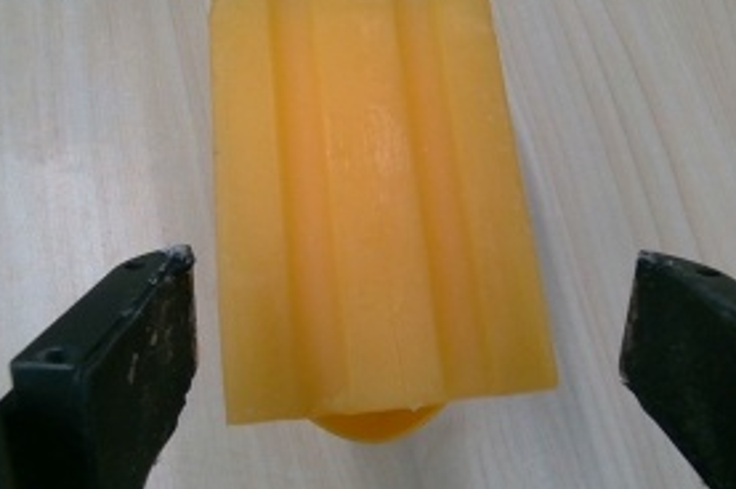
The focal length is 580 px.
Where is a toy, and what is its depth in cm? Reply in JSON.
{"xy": [375, 184], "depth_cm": 13.0}
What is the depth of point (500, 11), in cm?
24.7
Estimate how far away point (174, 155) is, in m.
0.220
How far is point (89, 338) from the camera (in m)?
0.067
